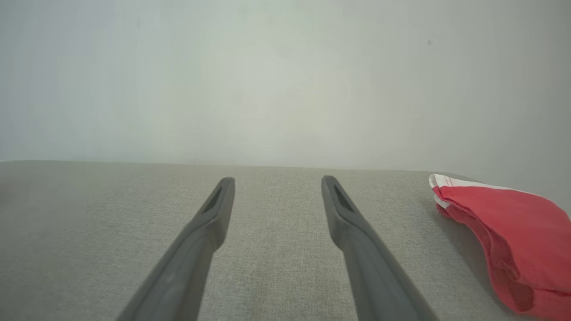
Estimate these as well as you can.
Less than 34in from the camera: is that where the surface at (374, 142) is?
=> Yes.
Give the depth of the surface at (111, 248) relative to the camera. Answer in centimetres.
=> Around 22.4cm.
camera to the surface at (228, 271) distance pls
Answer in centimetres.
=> Around 20.2cm.
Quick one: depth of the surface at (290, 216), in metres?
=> Around 0.269m.
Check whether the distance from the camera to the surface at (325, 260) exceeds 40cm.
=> No.
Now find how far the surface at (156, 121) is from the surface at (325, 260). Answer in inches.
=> Around 20.6in.
